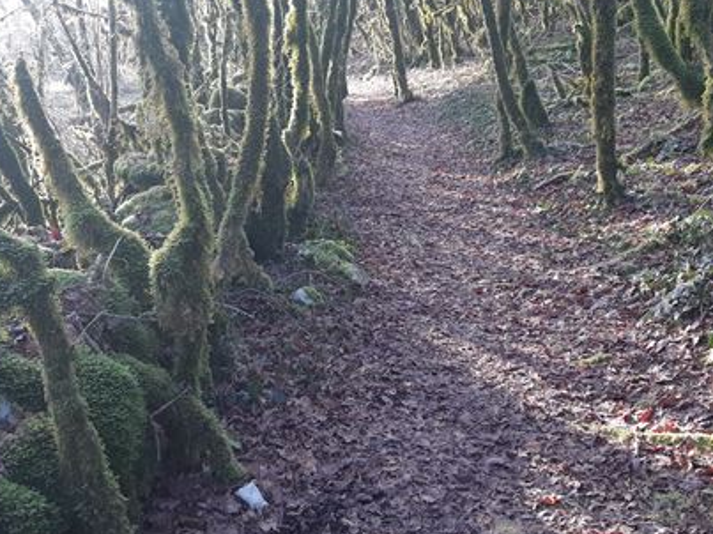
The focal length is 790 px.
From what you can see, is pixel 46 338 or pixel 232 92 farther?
pixel 232 92

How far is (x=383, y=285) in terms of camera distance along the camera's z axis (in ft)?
40.5

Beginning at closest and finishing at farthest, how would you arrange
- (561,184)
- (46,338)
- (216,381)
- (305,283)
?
(46,338)
(216,381)
(305,283)
(561,184)

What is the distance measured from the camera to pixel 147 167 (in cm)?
1181

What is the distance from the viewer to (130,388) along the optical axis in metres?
6.35

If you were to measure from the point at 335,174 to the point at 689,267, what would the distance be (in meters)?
9.89

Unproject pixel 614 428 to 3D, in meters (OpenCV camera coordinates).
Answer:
(2.45, 1.54, 7.64)

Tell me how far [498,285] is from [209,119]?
6222 mm

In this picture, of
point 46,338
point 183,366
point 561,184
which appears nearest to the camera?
point 46,338

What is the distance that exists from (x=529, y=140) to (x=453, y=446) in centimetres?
1057

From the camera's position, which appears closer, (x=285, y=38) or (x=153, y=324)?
(x=153, y=324)

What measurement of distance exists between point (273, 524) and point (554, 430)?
2.99 meters

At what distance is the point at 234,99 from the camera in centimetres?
1646

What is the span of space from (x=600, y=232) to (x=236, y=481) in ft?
24.8

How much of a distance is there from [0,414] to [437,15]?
30.9 meters

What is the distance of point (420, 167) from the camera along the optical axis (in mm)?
20295

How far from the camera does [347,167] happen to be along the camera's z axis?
63.8 feet

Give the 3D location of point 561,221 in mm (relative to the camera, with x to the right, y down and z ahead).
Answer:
(3472, -767, 13542)

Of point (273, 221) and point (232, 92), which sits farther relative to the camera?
point (232, 92)

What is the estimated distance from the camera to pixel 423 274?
12.9 metres

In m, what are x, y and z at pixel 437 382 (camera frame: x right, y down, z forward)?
(0.94, 1.34, 9.26)

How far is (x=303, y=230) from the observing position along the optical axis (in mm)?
13092

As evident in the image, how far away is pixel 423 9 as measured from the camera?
3431cm
